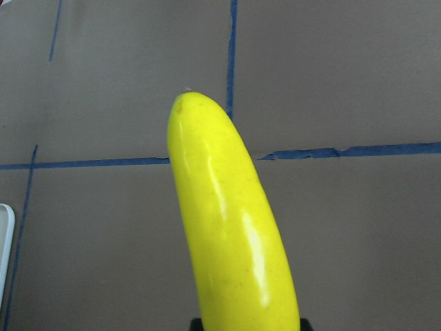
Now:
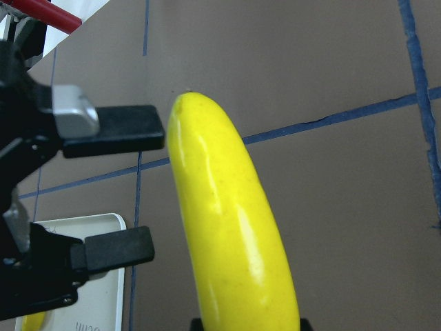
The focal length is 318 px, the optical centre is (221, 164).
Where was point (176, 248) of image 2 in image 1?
[53, 243]
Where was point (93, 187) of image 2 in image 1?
out of view
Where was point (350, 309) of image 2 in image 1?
[161, 301]
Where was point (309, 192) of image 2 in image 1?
[151, 212]
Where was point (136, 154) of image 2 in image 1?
[31, 153]
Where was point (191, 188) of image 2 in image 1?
moved
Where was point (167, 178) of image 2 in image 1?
[53, 180]
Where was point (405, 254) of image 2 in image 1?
hidden
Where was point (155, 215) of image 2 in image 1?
[40, 211]
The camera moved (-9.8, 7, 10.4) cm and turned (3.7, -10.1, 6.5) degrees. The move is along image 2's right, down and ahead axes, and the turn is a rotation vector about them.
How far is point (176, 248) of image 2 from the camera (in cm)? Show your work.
In image 1: (53, 243)
Lens distortion: small
Without the rotation = (53, 243) rotated by (-3.7, 10.1, -6.5) degrees = (127, 273)
Shift in x = 127 - 176 = -49 px
Pixels from centre = 127 - 221 = -94 px
Depth = (focal length · move right - pixels from centre · move ahead) / shift = (318 · (-9.8) - (-94) · 10.4) / (-49) = (-3116.4 - (-977.6)) / (-49) = -2138.8 / (-49) = 43.6 cm
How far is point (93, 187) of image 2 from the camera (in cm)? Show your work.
In image 1: out of view, so can't triangulate
Depth ≈ 60.4 cm
